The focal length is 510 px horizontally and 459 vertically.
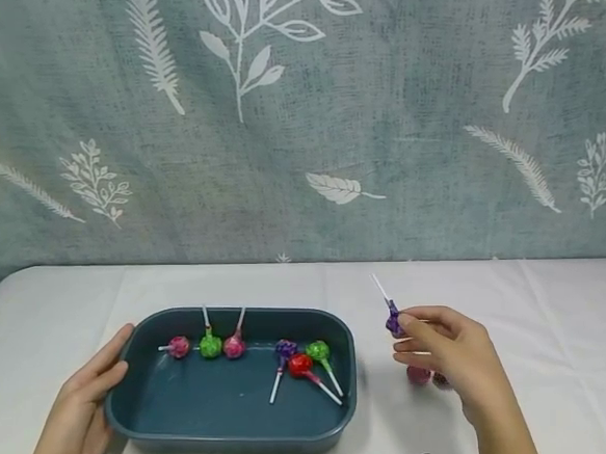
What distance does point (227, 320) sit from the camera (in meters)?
0.598

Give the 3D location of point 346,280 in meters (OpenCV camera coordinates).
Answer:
(0.060, 0.082, 0.717)

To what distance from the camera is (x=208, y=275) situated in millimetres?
738

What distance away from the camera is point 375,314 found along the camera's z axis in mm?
666

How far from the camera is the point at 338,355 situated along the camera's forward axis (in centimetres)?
60.4

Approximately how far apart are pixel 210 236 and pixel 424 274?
30.5 centimetres

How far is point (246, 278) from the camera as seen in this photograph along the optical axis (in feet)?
2.387

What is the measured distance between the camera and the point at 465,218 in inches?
26.80

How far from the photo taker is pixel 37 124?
1.858 ft

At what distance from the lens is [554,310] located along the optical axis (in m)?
0.671

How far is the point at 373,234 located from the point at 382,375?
0.206 meters

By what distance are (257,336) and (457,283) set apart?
290 millimetres

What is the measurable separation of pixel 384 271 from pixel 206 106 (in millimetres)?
360

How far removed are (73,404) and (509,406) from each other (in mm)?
379

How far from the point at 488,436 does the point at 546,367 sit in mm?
240

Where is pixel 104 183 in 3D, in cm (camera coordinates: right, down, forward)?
(-24.8, -6.1, 64.1)

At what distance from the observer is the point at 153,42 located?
50.1cm

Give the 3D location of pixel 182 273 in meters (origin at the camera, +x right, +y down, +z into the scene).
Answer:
(-0.172, 0.074, 0.745)
